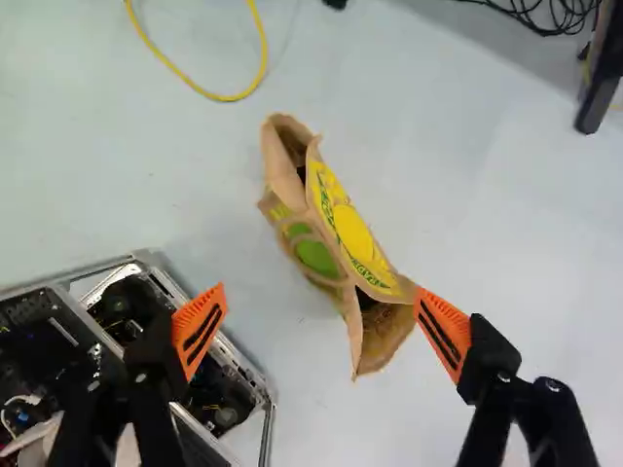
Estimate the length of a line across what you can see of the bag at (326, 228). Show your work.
Actual span ≈ 44.6 cm
Opposite edges: (267, 121), (394, 350)
Span in the image = √((394 − 267)² + (350 − 121)²) = 262 px
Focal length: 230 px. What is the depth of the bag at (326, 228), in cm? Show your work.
Depth = focal length × actual span / span in the image = 230 × 44.6 / 262 = 39.2 cm
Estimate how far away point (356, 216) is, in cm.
64.5
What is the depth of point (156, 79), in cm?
60.8
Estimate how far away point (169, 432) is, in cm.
8.4
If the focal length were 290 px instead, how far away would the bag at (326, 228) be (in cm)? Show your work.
Depth = focal length × actual span / span in the image = 290 × 44.6 / 262 = 49.4 cm
